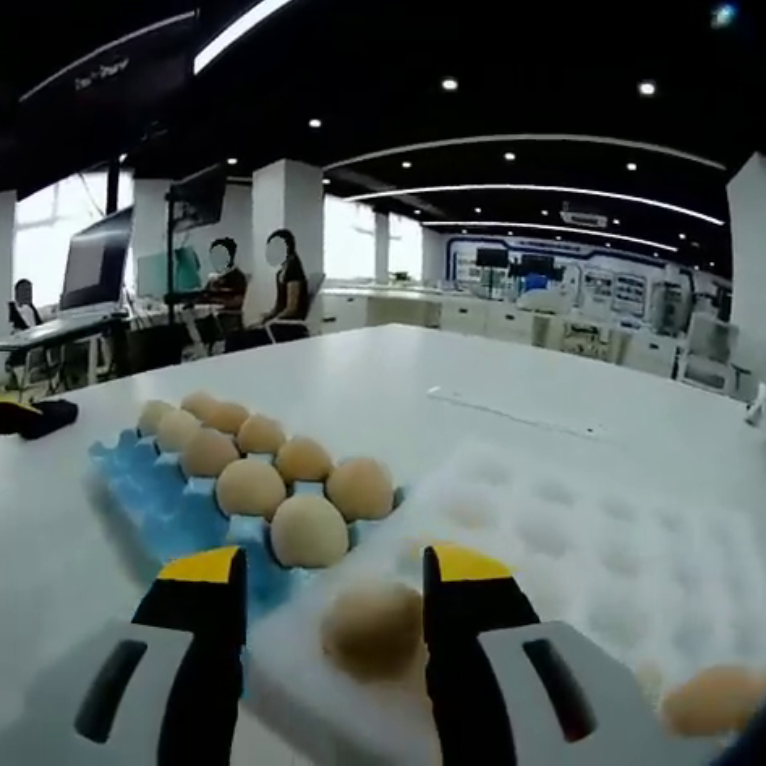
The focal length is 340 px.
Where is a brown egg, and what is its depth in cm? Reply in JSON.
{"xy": [302, 459], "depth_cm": 21.4}
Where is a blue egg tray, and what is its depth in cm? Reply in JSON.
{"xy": [164, 510], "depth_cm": 18.3}
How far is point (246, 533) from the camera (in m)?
0.161
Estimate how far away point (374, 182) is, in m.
5.060
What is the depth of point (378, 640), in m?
0.097
